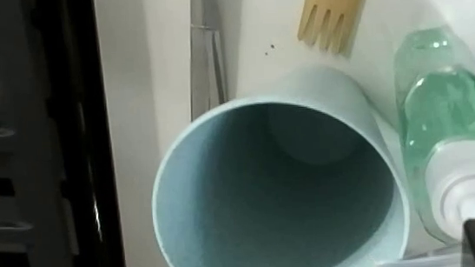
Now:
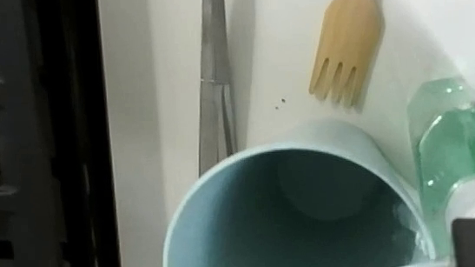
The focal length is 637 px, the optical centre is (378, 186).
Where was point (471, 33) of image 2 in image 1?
out of view
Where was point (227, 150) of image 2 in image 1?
[219, 95]
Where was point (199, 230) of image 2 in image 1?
[186, 176]
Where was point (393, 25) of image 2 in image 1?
out of view
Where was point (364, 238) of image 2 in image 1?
[350, 183]
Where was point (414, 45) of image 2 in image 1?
out of view
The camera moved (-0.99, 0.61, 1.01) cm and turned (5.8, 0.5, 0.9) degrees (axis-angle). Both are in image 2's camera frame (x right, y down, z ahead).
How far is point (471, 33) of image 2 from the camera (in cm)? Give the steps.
Match in image 1: out of view, so can't triangulate
Estimated depth ≈ 31.1 cm
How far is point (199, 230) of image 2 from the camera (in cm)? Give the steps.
Match in image 1: (186, 176)
Lens distortion: small
Corrected for the turn = (186, 176) rotated by (-5.8, -0.5, -0.9) degrees = (180, 244)
Shift in x = 180 - 199 = -19 px
Pixels from centre = 180 - 378 = -198 px
Depth = (focal length · move right - pixels from centre · move ahead) / shift = (637 · (-0.99) - (-198) · 1.01) / (-19) = (-630.63 - (-199.98)) / (-19) = -430.65 / (-19) = 22.7 cm
